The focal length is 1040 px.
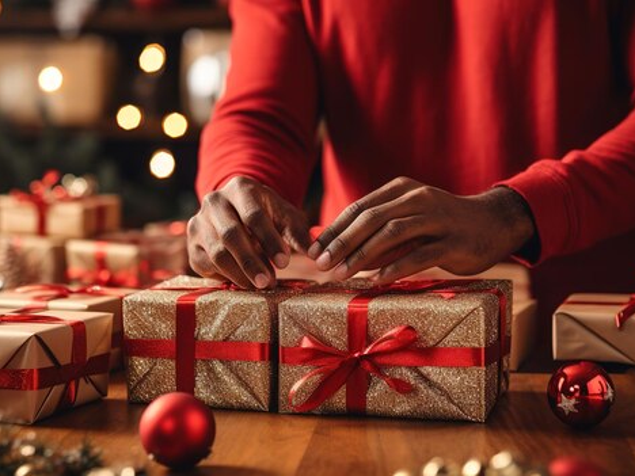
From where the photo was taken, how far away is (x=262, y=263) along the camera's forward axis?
1.07m

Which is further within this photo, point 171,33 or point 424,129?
point 171,33

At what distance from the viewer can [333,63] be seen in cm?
157

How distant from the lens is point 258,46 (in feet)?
5.11

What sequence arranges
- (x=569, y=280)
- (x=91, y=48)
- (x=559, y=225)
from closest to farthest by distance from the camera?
(x=559, y=225)
(x=569, y=280)
(x=91, y=48)

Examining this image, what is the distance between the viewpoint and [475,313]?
0.95m

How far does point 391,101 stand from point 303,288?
0.53 meters

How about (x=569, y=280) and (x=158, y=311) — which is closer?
(x=158, y=311)

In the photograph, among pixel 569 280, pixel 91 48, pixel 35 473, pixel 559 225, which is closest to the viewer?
pixel 35 473

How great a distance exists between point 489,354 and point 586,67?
64 centimetres

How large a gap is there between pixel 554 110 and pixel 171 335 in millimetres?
719

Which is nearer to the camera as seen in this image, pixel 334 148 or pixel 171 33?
pixel 334 148

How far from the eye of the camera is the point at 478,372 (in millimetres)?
965

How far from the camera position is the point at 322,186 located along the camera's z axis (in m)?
2.84

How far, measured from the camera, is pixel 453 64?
1530mm

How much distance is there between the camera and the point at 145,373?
1.05m

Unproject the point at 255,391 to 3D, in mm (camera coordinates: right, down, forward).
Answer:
(-60, 150, 1013)

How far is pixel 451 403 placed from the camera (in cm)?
97

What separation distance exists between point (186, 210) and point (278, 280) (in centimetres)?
175

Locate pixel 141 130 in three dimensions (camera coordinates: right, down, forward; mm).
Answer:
(-531, -324, 3129)

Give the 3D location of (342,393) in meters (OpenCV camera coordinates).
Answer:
(0.02, 0.15, 1.00)

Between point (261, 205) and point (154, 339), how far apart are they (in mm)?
187

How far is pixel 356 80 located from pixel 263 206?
1.60 ft
